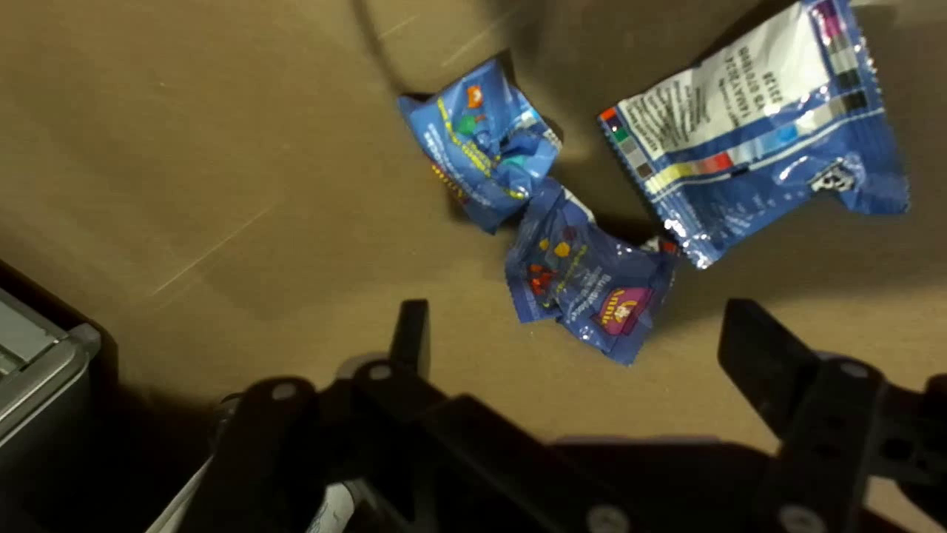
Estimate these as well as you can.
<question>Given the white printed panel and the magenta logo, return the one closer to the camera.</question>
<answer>The white printed panel</answer>
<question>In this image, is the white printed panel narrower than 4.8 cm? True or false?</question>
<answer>True</answer>
